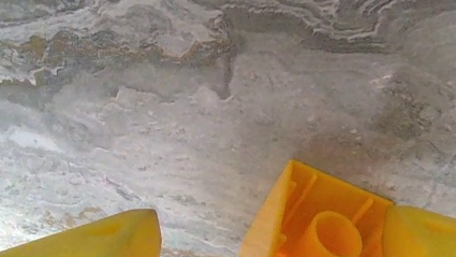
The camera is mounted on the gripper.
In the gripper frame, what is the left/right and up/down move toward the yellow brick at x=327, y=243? 14 mm right / 7 mm down
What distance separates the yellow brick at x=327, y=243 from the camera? 99 mm
